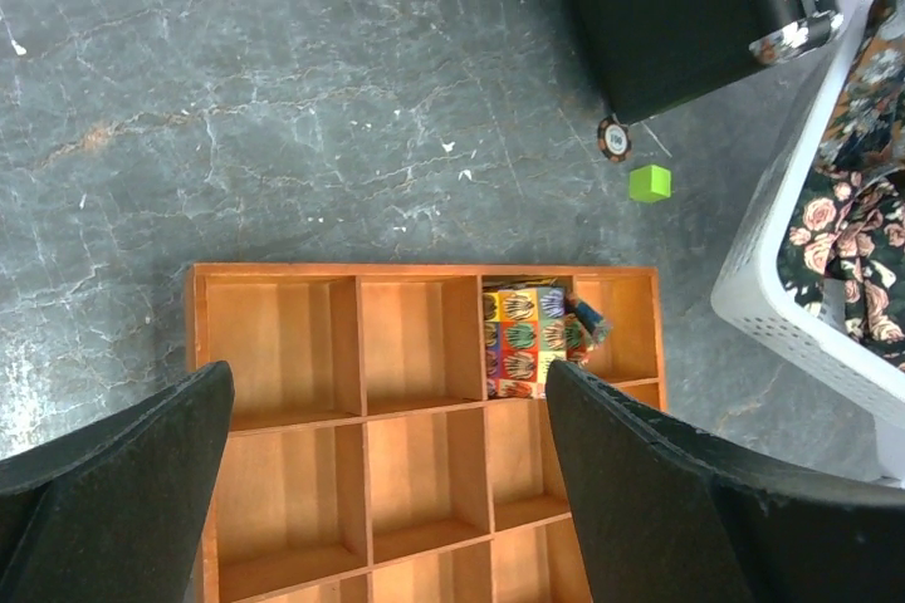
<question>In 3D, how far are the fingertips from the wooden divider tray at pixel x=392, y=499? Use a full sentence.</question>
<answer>The wooden divider tray lies roughly 24.2 centimeters from the fingertips.</answer>
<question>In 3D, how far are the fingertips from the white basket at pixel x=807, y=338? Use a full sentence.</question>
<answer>The white basket lies roughly 34.6 centimeters from the fingertips.</answer>
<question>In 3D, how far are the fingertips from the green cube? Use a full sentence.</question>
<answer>The green cube lies roughly 41.2 centimeters from the fingertips.</answer>
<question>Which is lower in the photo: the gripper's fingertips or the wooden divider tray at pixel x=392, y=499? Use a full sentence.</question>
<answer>In the photo, the wooden divider tray at pixel x=392, y=499 appears lower than the gripper's fingertips.</answer>
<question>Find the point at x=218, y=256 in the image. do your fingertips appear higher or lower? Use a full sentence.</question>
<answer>The fingertips are lower in the image.</answer>
